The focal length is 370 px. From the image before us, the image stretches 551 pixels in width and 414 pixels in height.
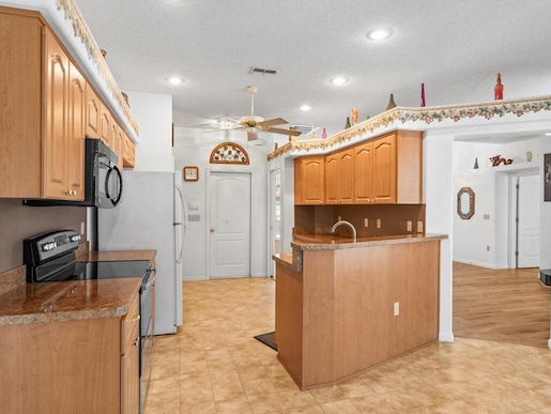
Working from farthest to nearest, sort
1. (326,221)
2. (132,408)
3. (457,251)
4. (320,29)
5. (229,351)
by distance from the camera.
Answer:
(457,251) > (326,221) > (229,351) > (320,29) > (132,408)

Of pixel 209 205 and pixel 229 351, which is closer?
pixel 229 351

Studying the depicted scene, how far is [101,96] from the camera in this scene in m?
2.65

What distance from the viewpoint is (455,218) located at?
8.60 m

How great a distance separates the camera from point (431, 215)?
369 cm

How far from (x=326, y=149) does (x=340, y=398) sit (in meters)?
3.73

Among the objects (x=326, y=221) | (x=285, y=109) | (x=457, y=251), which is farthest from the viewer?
(x=457, y=251)

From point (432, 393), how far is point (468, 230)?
654 centimetres

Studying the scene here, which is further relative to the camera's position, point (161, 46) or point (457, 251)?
point (457, 251)

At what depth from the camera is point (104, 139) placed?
2.73 meters

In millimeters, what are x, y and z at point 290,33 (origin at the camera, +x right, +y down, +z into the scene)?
(121, -1385, 2911)

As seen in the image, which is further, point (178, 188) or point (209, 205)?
point (209, 205)

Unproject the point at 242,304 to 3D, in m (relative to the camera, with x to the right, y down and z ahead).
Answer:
(-0.44, 1.29, 4.92)

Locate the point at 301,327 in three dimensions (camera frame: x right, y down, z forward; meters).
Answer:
(0.19, 0.88, 2.69)

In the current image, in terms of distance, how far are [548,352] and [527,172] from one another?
5.10 meters

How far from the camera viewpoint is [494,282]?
6.16m

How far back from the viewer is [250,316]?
441 centimetres

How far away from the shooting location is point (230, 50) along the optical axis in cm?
324

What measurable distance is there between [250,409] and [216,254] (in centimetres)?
433

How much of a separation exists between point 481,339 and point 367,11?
3.21 metres

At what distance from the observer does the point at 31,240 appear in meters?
2.20

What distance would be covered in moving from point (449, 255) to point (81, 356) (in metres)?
3.20

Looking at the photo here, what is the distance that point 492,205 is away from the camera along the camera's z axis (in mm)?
7559
